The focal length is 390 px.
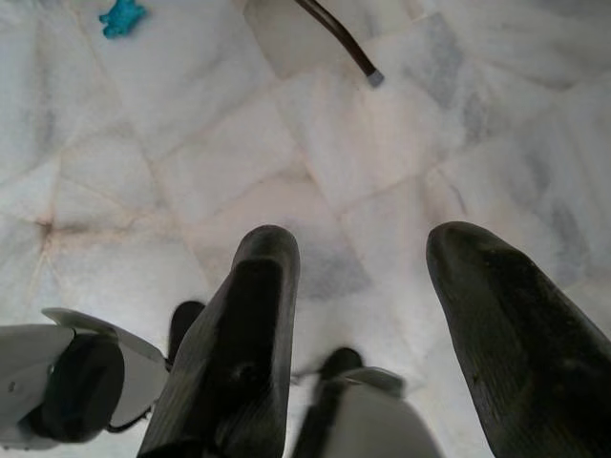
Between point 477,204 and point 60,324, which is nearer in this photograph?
point 60,324

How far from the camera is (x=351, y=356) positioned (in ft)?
2.067

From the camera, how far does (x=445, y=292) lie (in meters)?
0.090

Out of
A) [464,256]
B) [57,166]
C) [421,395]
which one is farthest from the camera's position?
[57,166]

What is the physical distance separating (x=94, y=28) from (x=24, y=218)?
1.281 feet

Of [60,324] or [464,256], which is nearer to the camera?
[464,256]

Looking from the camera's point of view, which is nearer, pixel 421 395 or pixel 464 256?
pixel 464 256

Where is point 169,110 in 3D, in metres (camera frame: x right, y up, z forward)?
(-0.256, 0.214, 0.715)

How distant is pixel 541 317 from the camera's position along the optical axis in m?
0.061

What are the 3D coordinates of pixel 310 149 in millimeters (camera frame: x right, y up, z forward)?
(6, 136, 691)

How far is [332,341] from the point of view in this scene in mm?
639

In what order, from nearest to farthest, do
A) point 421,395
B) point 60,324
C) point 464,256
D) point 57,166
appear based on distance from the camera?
point 464,256 → point 60,324 → point 421,395 → point 57,166

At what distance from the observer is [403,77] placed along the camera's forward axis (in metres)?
0.708

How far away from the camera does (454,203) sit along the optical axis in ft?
2.192

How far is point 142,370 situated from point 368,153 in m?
0.497

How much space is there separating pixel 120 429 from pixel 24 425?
0.097m

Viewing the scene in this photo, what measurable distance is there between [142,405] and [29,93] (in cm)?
68.3

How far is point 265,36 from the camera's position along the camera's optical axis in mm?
729

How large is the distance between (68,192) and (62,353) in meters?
0.515

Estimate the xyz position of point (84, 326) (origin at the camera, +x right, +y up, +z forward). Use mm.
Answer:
(-191, -87, 330)

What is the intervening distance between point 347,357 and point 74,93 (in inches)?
27.46

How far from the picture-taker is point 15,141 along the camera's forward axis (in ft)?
2.375

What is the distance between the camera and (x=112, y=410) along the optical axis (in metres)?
0.311
